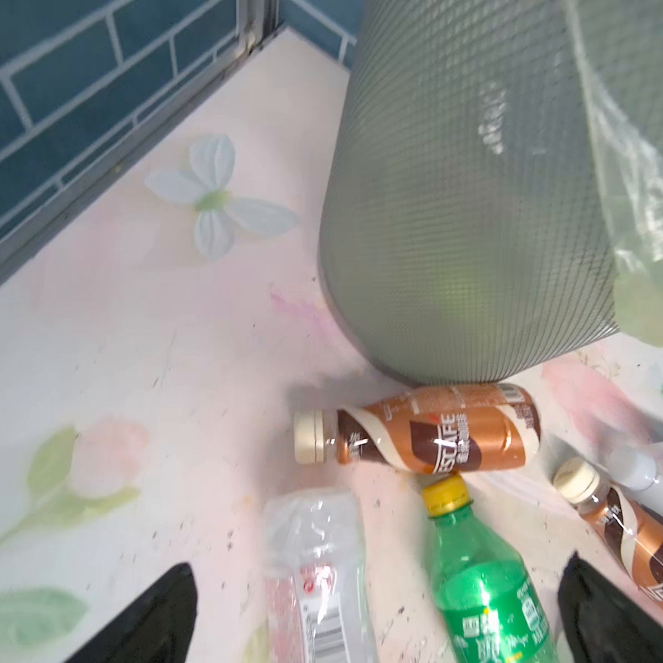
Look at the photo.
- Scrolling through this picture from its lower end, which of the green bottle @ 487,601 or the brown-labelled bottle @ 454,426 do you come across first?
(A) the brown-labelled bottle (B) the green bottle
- (B)
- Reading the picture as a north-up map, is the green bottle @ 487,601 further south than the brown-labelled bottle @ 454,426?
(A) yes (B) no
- (A)
